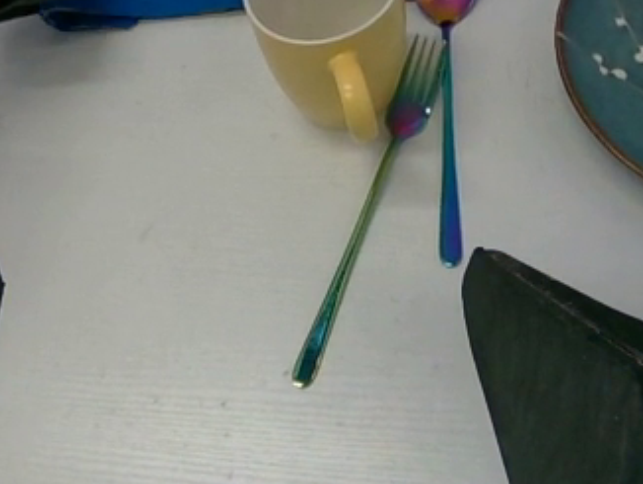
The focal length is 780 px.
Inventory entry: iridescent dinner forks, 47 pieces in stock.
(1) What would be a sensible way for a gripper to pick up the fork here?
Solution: Grip it by the middle of its slim handle and lift gently so the tines don't knock the mug.
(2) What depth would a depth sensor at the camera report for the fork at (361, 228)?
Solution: roughly 17.1 inches
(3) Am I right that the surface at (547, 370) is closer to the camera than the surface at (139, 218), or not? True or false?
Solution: true
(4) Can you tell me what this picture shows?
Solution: A yellow mug, an iridescent fork and another shiny utensil lie on a pale tabletop, with part of a blue-green plate at the right and a dark gripper finger in the lower right corner.
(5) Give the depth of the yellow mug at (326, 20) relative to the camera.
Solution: roughly 17.0 inches
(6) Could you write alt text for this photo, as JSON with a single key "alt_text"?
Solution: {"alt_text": "Rainbow-coloured cutlery beside a yellow mug on a white table, with the edge of a decorated plate to the right"}
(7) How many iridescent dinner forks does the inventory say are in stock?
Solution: 47 pieces
